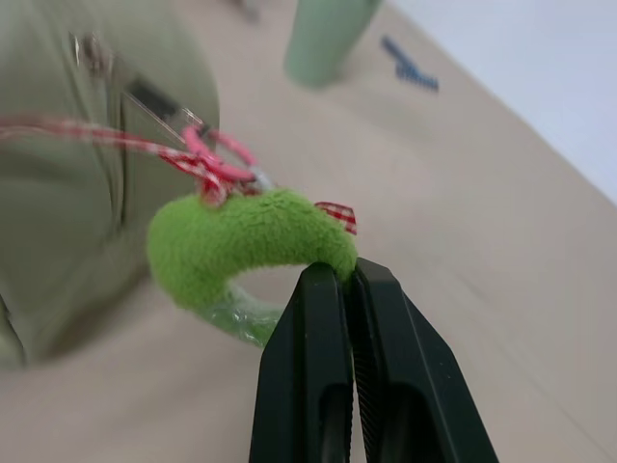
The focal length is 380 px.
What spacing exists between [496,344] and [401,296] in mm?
272

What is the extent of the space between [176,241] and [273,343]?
0.04 metres

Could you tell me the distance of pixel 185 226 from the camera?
0.10m

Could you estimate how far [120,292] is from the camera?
0.680 feet

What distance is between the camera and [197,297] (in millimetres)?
103

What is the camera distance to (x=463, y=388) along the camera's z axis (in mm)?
62

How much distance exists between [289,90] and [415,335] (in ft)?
1.12

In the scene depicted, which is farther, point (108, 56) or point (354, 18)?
point (354, 18)

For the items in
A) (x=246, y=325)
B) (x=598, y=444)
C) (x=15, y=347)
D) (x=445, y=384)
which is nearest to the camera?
(x=445, y=384)

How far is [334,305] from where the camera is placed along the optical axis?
73mm

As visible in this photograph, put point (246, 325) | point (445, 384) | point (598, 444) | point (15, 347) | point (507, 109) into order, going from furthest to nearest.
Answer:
point (507, 109) → point (598, 444) → point (15, 347) → point (246, 325) → point (445, 384)

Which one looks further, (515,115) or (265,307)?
(515,115)

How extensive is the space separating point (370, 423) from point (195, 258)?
56 millimetres

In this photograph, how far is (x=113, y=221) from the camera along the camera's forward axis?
0.560ft

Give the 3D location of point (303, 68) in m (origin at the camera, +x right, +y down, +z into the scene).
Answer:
(-0.002, -0.160, 0.373)

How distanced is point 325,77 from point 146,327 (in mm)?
295

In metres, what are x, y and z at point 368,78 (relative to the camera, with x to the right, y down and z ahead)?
(0.073, -0.175, 0.438)

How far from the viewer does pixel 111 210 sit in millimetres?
164

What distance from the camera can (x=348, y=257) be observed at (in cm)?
9.0

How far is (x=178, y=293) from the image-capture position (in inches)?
4.06

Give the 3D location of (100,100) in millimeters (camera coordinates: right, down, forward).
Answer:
(-72, -46, 134)

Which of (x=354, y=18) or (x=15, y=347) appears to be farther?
(x=354, y=18)

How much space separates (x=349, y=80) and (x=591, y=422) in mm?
381
